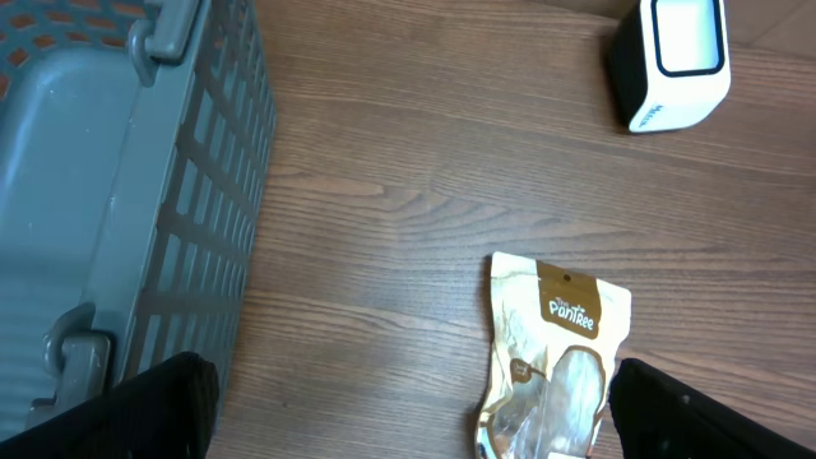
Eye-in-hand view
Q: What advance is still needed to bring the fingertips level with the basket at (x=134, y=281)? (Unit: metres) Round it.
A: 0.05 m.
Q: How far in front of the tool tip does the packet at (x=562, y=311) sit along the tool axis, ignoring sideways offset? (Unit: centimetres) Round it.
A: 23 cm.
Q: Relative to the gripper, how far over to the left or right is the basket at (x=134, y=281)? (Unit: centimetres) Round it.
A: Left by 10 cm.
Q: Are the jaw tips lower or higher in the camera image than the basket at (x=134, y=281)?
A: Lower.
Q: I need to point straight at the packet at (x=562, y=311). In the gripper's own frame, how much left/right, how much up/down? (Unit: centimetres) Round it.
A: Right by 14 cm / down by 16 cm.
